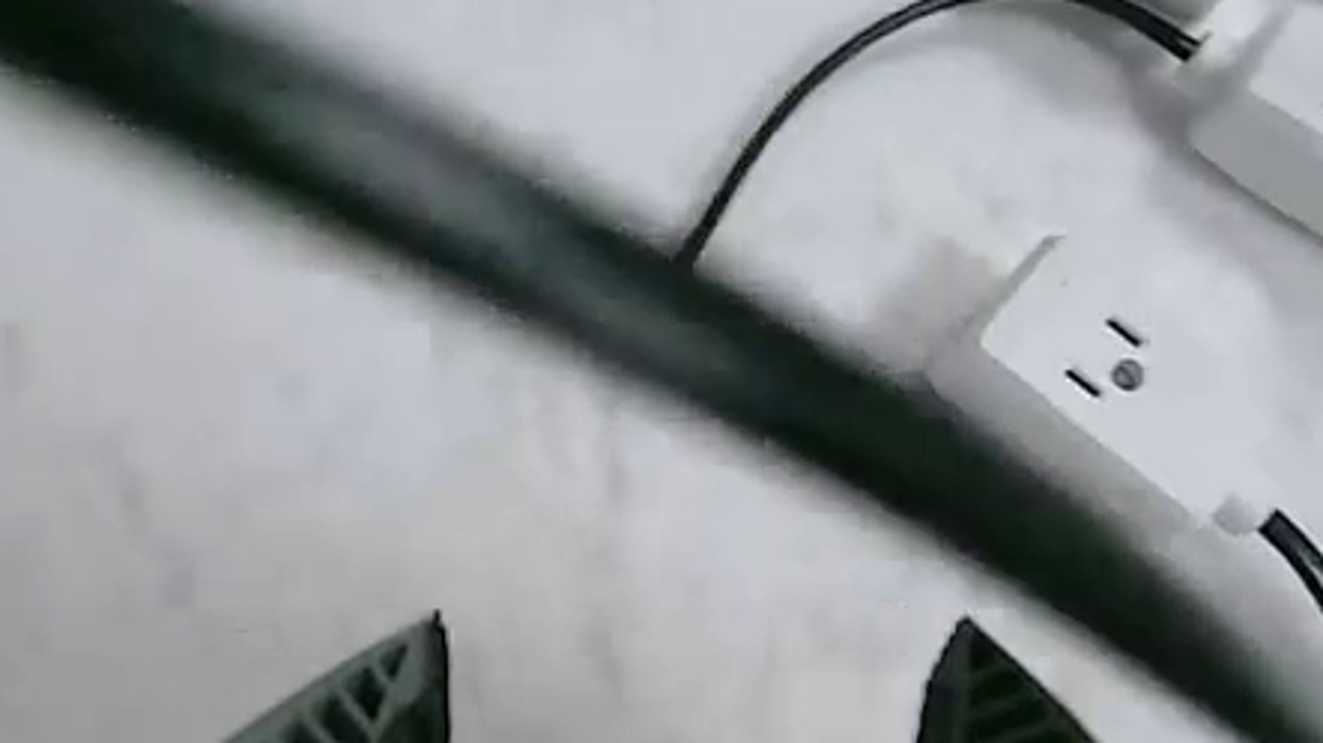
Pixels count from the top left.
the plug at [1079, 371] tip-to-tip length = 5.3 centimetres
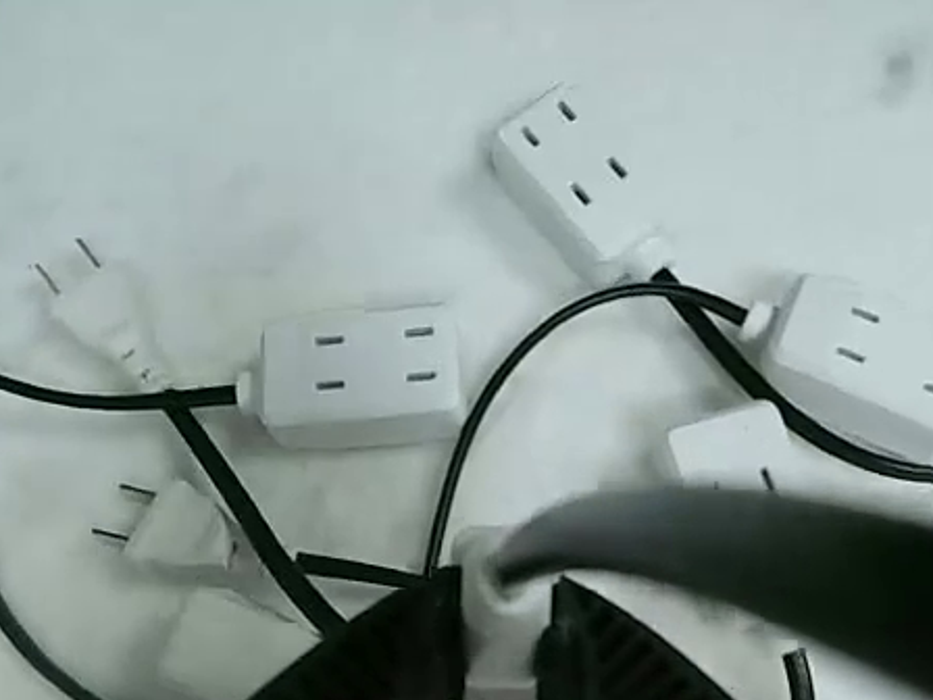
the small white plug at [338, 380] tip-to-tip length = 5.7 centimetres
